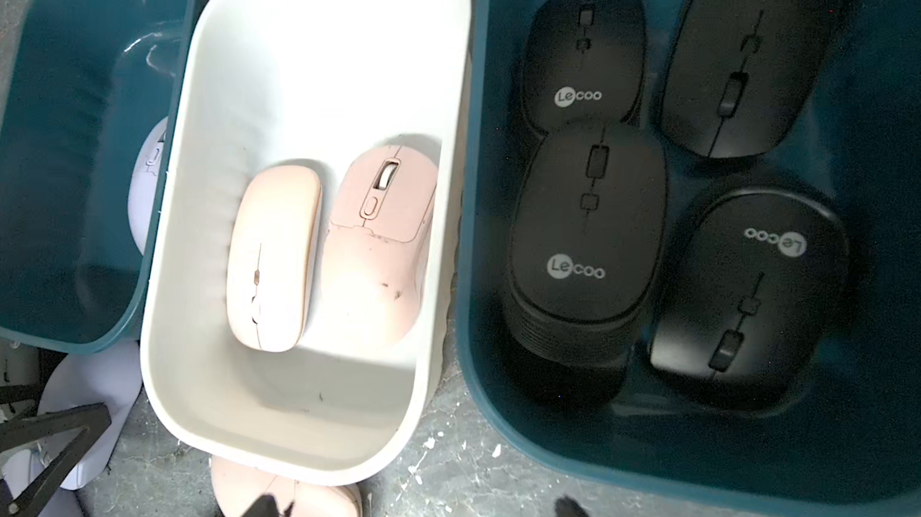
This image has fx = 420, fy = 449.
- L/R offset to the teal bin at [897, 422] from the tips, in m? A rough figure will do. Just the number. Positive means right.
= 0.16
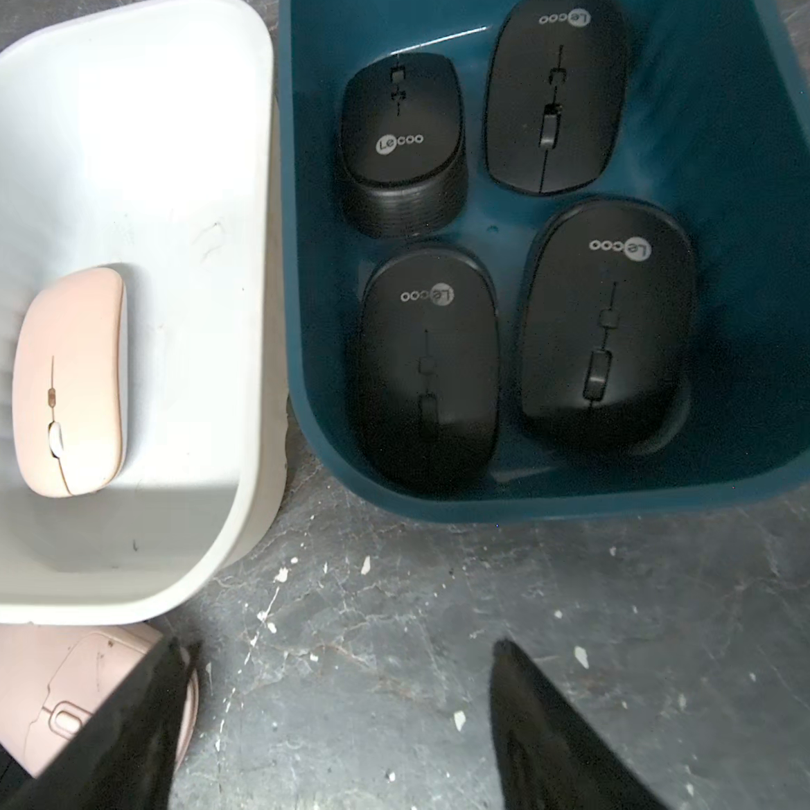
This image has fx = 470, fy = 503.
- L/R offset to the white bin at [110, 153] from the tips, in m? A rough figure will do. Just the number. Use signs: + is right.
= -0.13
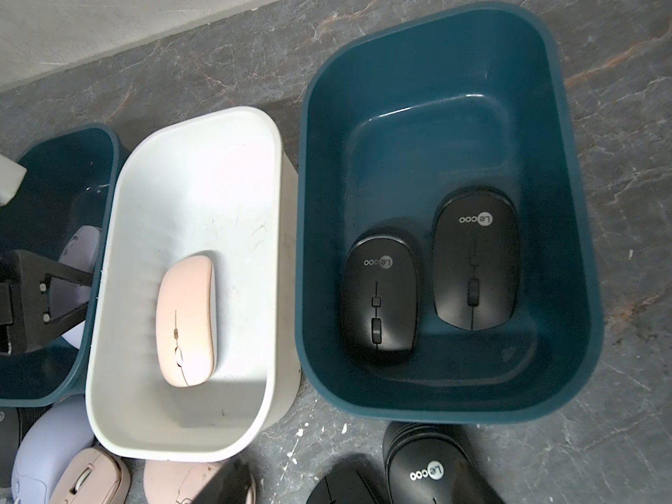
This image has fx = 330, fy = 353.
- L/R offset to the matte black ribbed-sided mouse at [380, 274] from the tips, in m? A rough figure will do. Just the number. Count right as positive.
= 0.02
